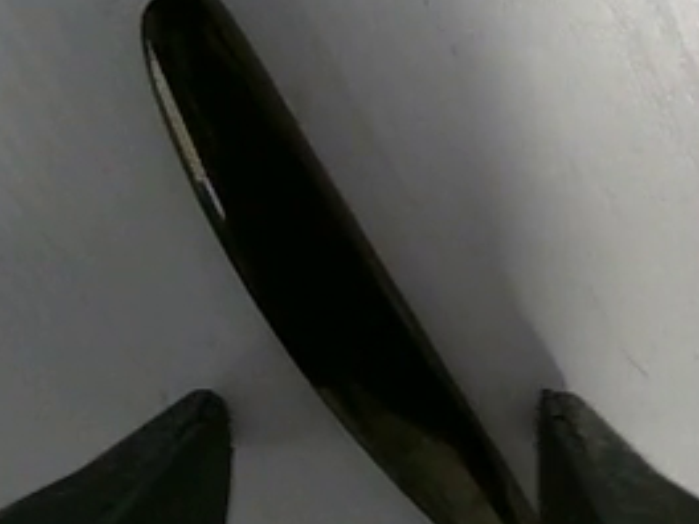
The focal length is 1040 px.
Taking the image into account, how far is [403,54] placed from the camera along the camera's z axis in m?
0.128

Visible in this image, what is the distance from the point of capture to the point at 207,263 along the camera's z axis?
14.2cm

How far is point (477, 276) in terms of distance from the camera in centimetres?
14.0

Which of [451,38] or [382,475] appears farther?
[382,475]

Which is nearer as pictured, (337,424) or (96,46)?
(96,46)

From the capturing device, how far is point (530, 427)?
149mm

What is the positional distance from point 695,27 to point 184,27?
6.1 centimetres

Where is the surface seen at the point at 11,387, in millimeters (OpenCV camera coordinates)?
(-48, 18, 152)

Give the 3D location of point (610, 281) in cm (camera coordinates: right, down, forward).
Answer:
(3.5, 0.3, 13.9)

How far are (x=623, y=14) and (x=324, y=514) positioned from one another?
0.277ft

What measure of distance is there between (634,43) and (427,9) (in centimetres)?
2.6

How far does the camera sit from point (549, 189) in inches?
5.27

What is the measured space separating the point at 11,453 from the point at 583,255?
89 mm

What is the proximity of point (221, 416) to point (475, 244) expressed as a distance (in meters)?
0.041

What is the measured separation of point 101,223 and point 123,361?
0.069 feet

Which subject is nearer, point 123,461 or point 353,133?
point 123,461

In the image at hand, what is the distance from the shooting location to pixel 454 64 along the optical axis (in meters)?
0.128

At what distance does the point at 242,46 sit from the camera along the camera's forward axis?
0.420 ft

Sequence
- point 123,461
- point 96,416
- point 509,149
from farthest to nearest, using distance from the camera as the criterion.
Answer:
1. point 96,416
2. point 509,149
3. point 123,461

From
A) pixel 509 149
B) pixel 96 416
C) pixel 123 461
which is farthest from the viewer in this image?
pixel 96 416

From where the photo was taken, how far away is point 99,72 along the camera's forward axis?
0.132 metres

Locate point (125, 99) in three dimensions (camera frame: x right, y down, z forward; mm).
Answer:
(-28, -20, 133)

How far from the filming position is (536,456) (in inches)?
5.94
